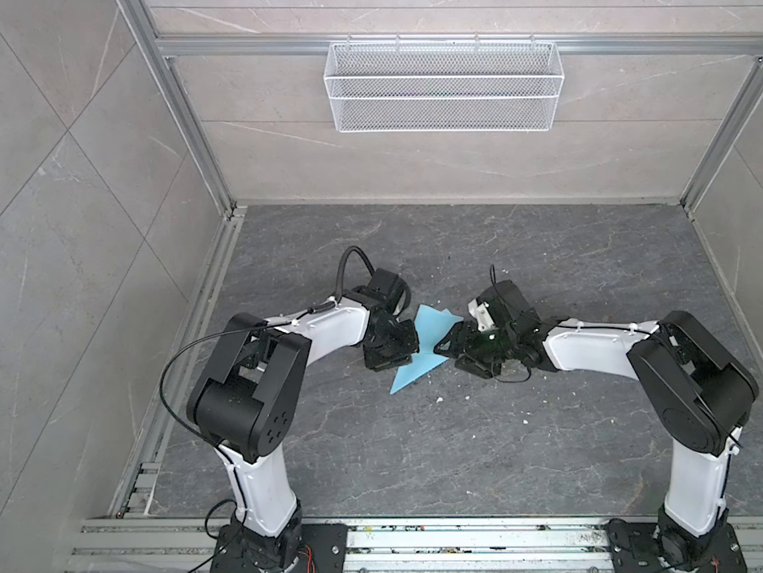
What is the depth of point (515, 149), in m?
1.16
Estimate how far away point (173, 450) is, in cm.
85.4
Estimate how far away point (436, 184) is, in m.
1.24
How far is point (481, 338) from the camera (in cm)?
84.6
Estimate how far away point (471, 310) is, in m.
0.93
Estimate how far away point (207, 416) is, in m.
0.50
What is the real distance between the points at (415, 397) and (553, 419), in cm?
25.6
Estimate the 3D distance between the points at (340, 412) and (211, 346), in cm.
30.6
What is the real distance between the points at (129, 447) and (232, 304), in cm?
31.4
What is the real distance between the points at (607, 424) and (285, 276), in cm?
72.8
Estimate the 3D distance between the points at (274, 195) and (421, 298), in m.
0.50
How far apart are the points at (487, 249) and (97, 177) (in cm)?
77.2
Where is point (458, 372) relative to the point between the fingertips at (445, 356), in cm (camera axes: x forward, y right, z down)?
0.6, 2.6, 3.2
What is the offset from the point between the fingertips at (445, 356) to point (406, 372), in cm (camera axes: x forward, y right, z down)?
0.4, -7.5, 3.2
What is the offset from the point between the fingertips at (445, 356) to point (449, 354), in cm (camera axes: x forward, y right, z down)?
-8.6, 0.7, -2.3
